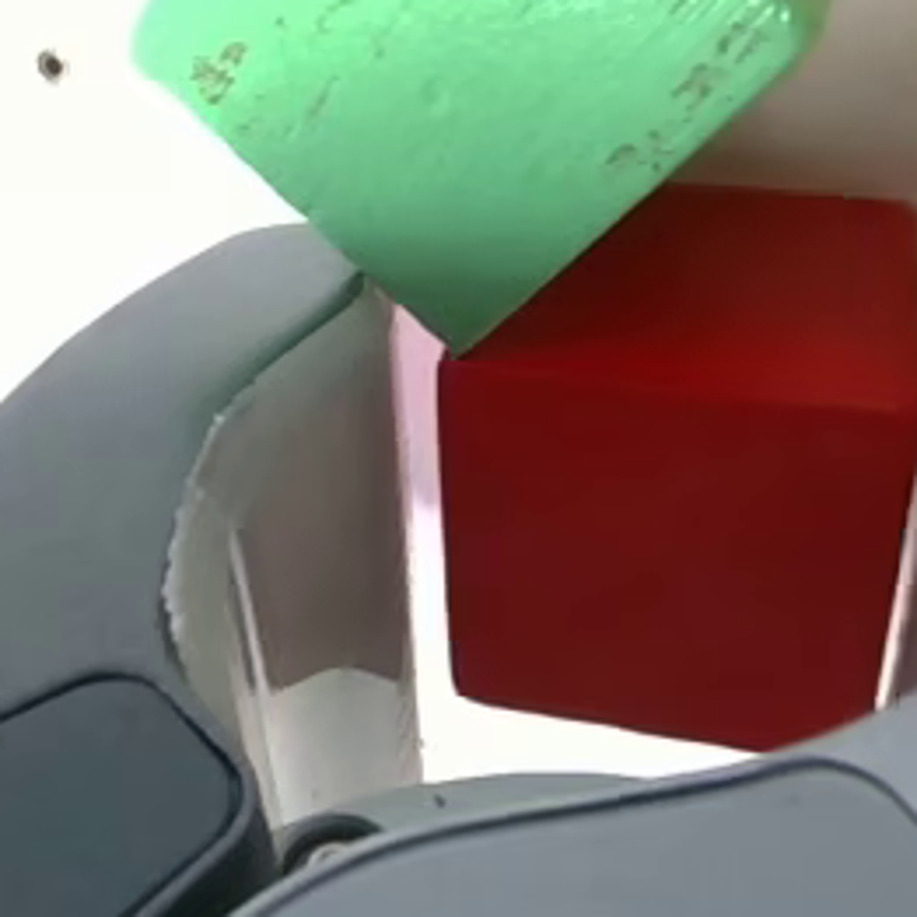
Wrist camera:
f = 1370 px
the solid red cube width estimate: 0.037 m.
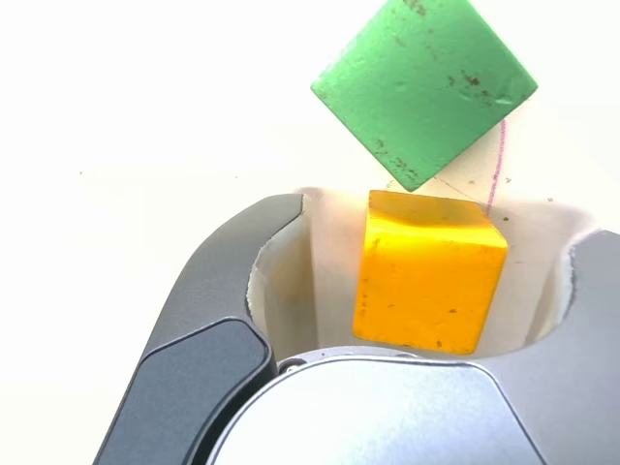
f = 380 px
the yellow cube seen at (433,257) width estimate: 0.040 m.
